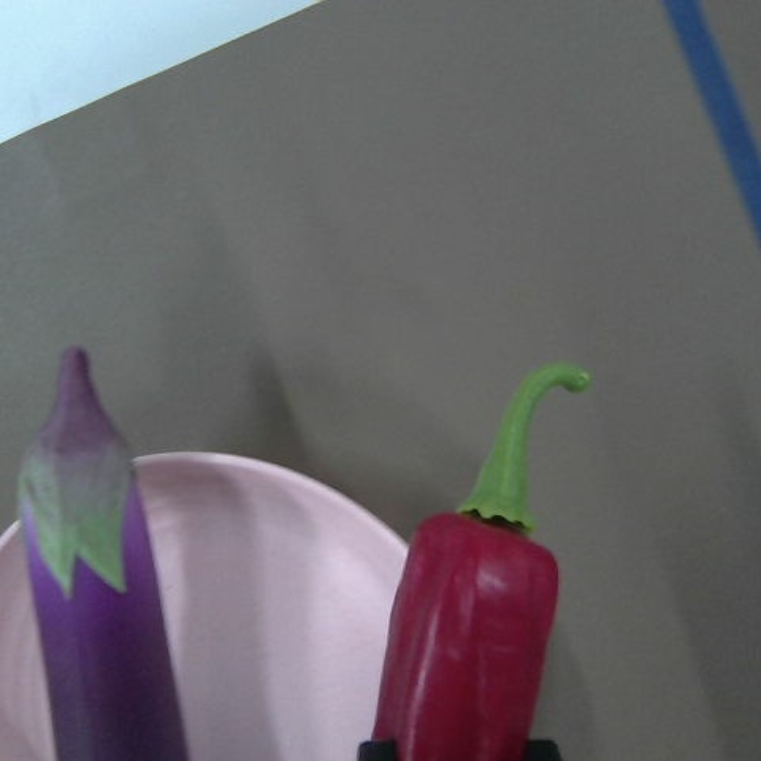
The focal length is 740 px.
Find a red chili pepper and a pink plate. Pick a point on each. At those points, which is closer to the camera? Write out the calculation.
Red chili pepper: at (474, 606), depth ≈ 13.0 cm
Pink plate: at (281, 571), depth ≈ 24.2 cm
Compare the depths: 13.0 < 24.2
Closer: red chili pepper
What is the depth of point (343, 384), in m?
0.252
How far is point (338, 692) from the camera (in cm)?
24.1
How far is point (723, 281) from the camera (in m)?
0.226
